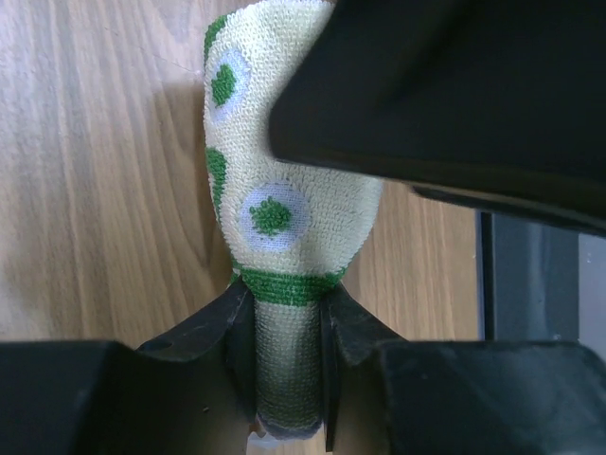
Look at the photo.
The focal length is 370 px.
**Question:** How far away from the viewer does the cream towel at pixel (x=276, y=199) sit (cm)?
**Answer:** 10.5cm

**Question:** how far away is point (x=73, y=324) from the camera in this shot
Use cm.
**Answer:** 12.8cm

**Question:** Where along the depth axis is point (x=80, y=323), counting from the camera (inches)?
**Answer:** 5.1in

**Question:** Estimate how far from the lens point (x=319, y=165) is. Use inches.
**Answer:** 3.0in

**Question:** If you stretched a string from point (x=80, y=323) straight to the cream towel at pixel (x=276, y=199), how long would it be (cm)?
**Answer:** 8.6cm

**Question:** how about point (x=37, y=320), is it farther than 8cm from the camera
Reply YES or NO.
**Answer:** YES

